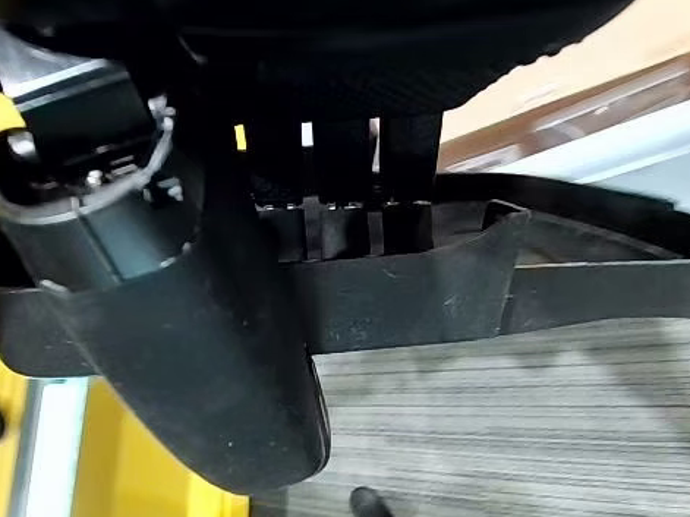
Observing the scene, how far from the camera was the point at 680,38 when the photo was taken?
0.393 meters

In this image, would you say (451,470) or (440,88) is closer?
(440,88)

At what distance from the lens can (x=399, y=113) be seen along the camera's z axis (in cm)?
7.4

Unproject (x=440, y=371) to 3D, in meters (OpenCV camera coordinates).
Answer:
(0.163, 0.196, 0.778)

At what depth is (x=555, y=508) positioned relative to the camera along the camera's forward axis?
0.640 meters

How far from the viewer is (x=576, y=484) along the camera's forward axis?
0.639 meters

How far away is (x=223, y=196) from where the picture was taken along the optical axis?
0.060 m

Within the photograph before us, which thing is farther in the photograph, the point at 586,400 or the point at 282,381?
the point at 586,400

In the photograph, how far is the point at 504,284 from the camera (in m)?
0.091

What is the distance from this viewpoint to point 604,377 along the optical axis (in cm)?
66.3

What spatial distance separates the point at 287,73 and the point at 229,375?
46 millimetres

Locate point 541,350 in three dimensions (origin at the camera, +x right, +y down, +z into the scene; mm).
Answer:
(300, 143, 712)

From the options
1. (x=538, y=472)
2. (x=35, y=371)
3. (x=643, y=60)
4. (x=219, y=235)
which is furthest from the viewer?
(x=538, y=472)

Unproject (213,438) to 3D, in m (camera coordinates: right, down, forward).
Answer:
(-0.024, 0.033, 0.077)

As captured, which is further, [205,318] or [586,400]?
[586,400]

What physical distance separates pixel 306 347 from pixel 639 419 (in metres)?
0.704

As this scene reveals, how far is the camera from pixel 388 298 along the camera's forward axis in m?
0.084

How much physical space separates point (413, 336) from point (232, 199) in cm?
4.7

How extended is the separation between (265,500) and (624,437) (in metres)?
0.645

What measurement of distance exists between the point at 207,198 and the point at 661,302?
0.353ft

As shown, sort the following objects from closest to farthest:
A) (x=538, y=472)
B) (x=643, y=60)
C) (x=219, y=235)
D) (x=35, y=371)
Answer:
(x=219, y=235) < (x=35, y=371) < (x=643, y=60) < (x=538, y=472)

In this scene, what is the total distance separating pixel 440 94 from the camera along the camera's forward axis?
6.8cm

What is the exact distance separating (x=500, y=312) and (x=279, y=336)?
0.047 meters
